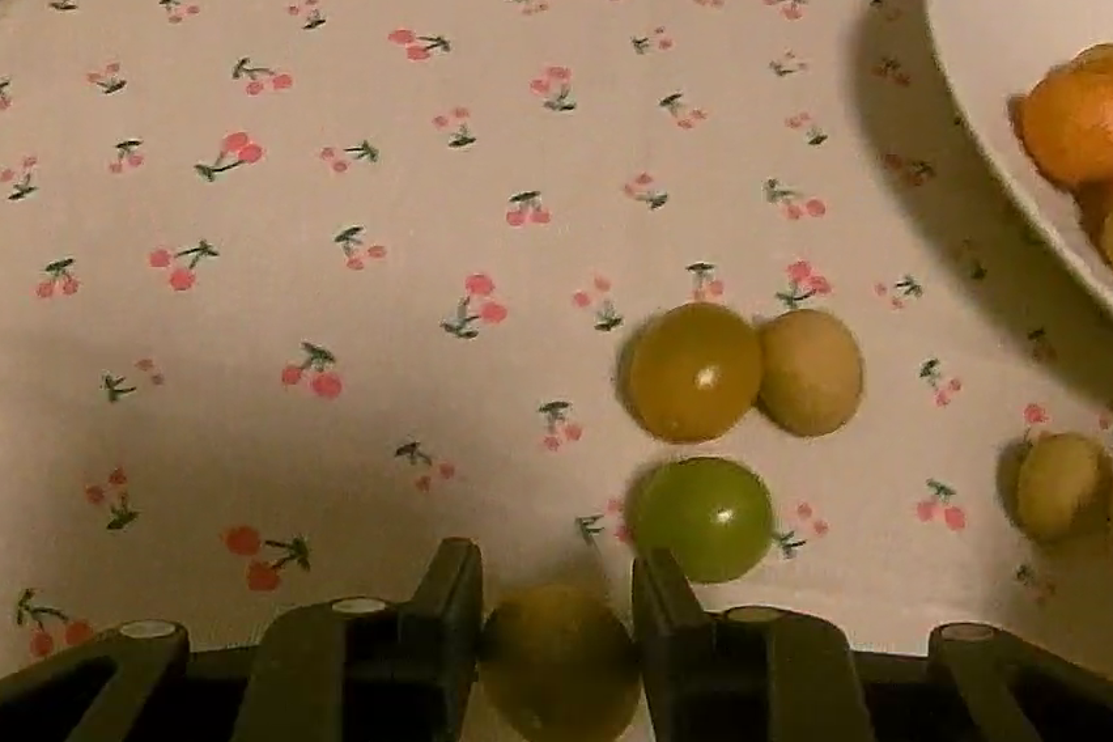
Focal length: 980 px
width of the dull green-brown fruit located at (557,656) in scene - 2.7 centimetres
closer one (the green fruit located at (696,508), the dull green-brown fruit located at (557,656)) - the dull green-brown fruit
